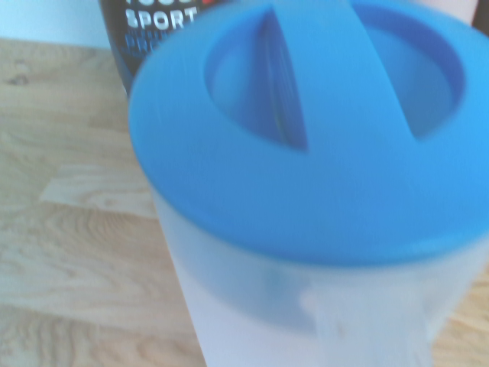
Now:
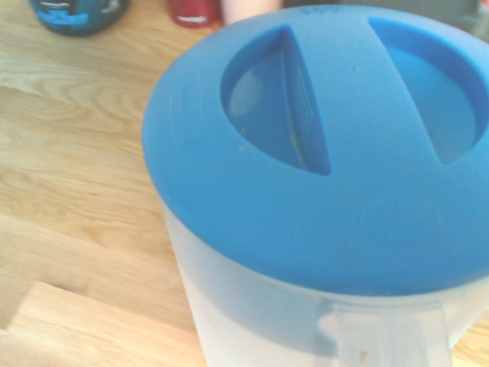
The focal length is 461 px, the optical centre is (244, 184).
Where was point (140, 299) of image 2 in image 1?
out of view
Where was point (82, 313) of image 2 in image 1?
out of view
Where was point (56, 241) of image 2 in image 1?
out of view
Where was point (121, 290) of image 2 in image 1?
out of view
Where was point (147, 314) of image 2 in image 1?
out of view
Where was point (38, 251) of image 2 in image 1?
out of view
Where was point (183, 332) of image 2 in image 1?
out of view
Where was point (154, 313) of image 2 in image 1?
out of view
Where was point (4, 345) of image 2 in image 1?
out of view
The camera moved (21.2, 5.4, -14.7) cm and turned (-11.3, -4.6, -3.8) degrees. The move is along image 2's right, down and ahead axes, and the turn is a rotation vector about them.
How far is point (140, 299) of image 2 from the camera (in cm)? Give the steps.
Same point in image 1: out of view, so can't triangulate
Depth ≈ 43.4 cm
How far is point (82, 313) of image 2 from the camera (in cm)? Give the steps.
Same point in image 1: out of view, so can't triangulate
Depth ≈ 42.9 cm
